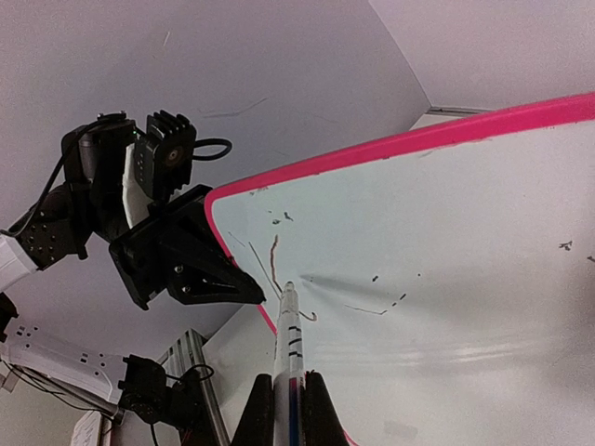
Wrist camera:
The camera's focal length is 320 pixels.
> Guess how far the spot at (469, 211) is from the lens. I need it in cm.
8.7 cm
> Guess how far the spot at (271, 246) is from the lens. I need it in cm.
17.2 cm
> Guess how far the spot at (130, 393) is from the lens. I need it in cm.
37.4 cm
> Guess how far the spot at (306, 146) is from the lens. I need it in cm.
63.1 cm
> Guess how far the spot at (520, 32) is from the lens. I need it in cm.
35.8 cm
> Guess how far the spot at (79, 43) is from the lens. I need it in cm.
39.9 cm
